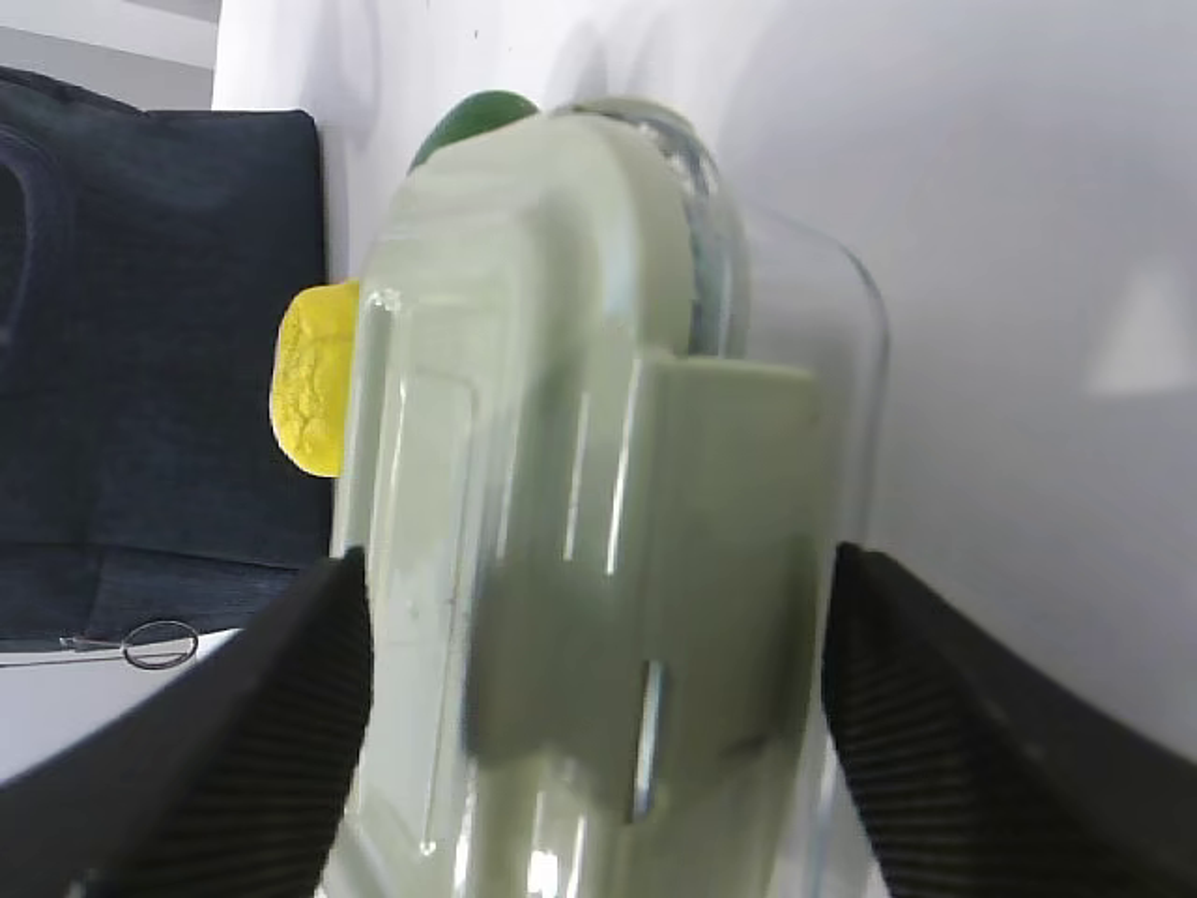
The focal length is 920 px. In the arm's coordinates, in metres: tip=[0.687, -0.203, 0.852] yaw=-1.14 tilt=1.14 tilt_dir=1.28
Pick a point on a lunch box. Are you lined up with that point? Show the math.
Lunch box: pixel (599, 507)
Spot straight below the gripper: (594, 607)
Gap right in the picture ≈ 0.013 m
Gap up in the picture ≈ 0.012 m
Picture right, in the arm's axes = (cos(yaw), sin(yaw)) = (cos(-1.14), sin(-1.14)) = (0.418, -0.909)
Picture up, in the arm's axes = (-sin(yaw), cos(yaw)) = (0.909, 0.418)
Move = gap right × picture right + gap up × picture up = 0.013 × (0.418, -0.909) + 0.012 × (0.909, 0.418) = (0.016, -0.007) m
Goal = tip + move = (0.687, -0.203) + (0.016, -0.007) = (0.703, -0.210) m
Distance to move = √(0.016² + (-0.007)²) = 0.017 m
Lined up (within 0.02 m)? 0.017 < 0.02, so yes
